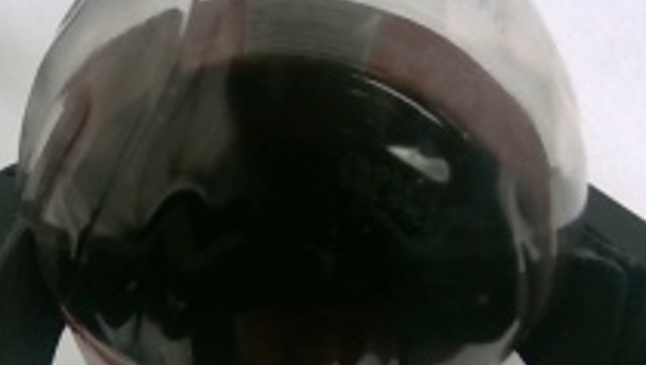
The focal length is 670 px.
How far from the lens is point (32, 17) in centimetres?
25.9

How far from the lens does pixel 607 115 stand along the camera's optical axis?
251 millimetres

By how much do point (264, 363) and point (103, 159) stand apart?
2.7cm

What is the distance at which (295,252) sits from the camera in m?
0.066

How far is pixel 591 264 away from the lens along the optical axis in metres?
0.086

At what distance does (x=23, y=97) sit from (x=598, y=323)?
0.213 m

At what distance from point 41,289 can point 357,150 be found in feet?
0.148

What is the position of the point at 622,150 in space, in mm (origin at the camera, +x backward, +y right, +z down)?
(-242, 98, -11)

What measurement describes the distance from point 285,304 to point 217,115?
0.020 metres

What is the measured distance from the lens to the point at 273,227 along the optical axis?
66 mm

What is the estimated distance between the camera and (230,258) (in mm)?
66

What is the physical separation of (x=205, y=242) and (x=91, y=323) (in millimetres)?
18

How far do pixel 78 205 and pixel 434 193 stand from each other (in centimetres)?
3.7

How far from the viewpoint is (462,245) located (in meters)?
0.070

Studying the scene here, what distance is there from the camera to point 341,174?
0.216 ft

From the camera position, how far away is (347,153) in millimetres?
66

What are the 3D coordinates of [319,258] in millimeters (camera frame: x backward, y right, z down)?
(-67, -1, 7)

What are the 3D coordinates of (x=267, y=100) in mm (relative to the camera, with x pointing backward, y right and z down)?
(-65, -6, -8)
